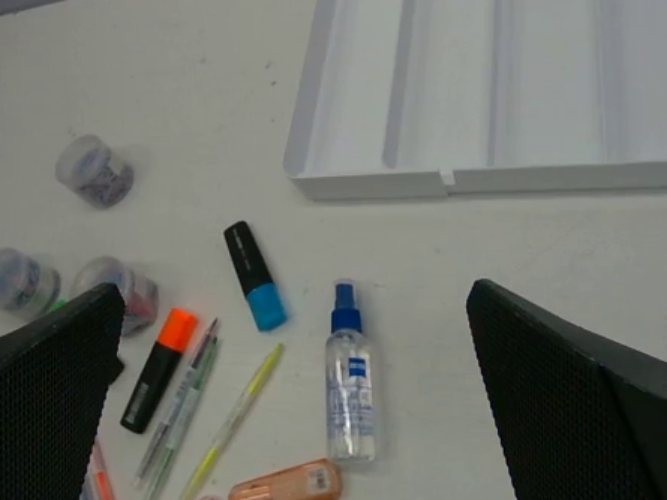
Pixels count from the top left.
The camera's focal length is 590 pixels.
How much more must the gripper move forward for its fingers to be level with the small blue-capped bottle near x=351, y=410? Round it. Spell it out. seven centimetres
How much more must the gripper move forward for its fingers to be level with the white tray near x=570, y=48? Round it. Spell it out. thirty-three centimetres
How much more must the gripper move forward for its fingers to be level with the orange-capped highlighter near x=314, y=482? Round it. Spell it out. three centimetres
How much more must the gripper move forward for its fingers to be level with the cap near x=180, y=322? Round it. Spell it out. seventeen centimetres
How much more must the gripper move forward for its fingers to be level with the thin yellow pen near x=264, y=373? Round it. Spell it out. twelve centimetres
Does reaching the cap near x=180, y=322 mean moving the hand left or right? left
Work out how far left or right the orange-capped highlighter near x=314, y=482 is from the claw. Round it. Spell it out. right: one centimetre
